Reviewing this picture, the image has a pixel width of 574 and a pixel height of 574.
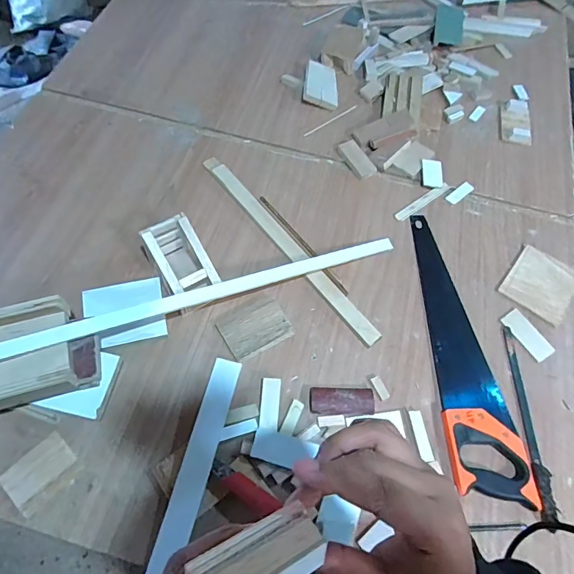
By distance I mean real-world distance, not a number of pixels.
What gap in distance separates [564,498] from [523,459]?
0.080 metres

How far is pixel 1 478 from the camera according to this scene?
0.622 metres

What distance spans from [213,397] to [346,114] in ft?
2.332

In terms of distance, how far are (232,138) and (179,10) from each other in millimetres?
515

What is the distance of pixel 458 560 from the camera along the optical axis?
9.00 inches

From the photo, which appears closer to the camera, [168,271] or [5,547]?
[168,271]

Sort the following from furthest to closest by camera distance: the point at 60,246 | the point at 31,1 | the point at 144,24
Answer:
1. the point at 31,1
2. the point at 144,24
3. the point at 60,246

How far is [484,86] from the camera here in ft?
3.619

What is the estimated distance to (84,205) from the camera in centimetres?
85.4

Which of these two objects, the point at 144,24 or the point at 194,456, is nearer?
the point at 194,456

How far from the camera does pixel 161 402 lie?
2.278 ft

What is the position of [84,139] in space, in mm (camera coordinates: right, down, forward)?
(-436, -317, 949)

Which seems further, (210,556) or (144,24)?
(144,24)

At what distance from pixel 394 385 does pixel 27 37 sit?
2504 mm

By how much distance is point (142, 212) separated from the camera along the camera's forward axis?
0.856m

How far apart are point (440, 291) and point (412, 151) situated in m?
0.338

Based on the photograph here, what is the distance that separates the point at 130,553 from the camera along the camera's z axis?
0.603 m

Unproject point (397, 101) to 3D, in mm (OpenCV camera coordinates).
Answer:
(258, -433, 1029)

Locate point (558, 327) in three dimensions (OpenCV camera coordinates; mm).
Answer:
(485, 72, 786)

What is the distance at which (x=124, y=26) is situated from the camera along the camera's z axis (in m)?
1.144

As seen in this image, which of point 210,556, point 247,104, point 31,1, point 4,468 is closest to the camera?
point 210,556

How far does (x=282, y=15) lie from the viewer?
3.988ft

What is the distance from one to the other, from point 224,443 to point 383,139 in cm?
69.9
